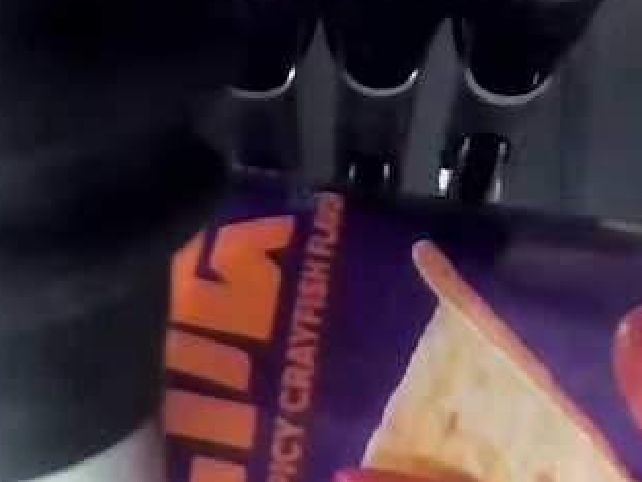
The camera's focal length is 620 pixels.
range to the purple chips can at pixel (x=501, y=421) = 9 centimetres
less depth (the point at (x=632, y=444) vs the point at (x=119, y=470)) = the point at (x=119, y=470)
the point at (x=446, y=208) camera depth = 10 centimetres
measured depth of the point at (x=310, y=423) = 8 centimetres
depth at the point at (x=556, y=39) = 10 centimetres
